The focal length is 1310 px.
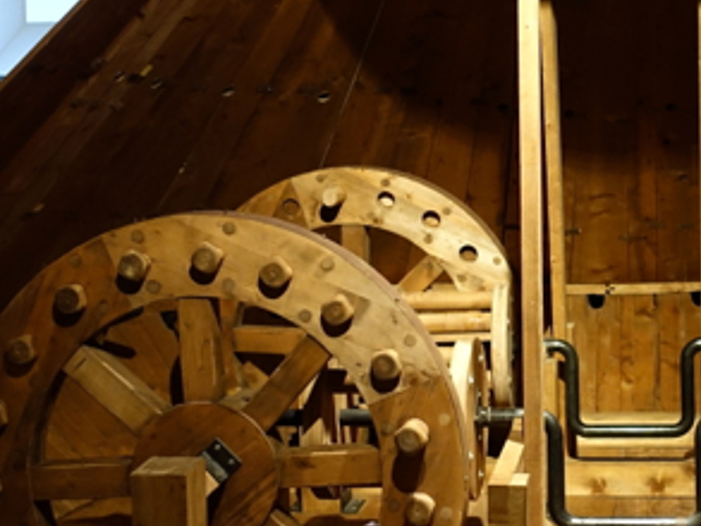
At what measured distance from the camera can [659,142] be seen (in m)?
4.36

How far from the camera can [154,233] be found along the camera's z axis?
2860mm

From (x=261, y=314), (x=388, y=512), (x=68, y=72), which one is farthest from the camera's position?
(x=261, y=314)

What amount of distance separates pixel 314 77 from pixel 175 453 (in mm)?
1660

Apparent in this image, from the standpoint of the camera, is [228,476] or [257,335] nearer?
[228,476]

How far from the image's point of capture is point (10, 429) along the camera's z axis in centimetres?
296

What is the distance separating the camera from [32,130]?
3.45m

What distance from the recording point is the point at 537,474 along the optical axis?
2.79 meters

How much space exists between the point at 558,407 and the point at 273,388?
3.79ft

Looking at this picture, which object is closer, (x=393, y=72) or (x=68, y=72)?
(x=68, y=72)

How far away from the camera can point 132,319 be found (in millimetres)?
3986

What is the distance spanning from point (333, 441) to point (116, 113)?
106cm

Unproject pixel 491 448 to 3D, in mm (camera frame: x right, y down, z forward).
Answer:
(406, 528, 3807)

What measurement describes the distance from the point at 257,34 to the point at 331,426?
3.74 feet

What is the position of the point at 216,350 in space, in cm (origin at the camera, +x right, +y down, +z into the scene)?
(-28, 19, 299)

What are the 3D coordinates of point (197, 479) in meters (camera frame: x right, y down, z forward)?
(-0.29, 0.42, 2.72)

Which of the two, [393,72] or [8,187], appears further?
[393,72]

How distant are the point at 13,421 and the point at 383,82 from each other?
180 cm

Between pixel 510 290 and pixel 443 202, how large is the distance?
332 millimetres

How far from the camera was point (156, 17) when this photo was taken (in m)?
3.45

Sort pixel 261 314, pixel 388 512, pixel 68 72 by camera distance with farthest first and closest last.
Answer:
pixel 261 314 → pixel 68 72 → pixel 388 512

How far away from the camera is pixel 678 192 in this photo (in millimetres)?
4389

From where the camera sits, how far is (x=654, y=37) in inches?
167
